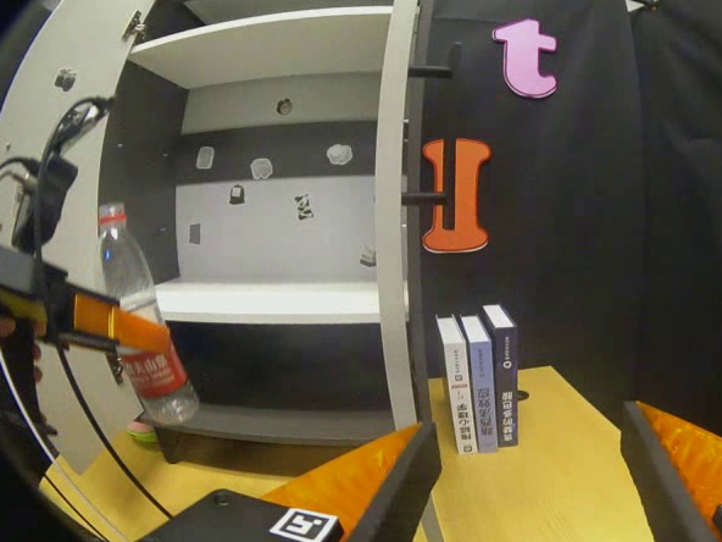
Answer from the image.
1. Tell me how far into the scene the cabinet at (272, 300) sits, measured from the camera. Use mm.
about 544 millimeters
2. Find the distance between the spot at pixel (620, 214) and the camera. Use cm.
about 87.7 centimeters
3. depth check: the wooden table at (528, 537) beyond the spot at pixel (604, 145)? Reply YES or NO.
NO
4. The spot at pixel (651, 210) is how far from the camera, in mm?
about 843 millimeters
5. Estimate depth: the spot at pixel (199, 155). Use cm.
about 75.2 centimeters
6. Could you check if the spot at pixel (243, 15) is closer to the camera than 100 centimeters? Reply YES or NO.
YES
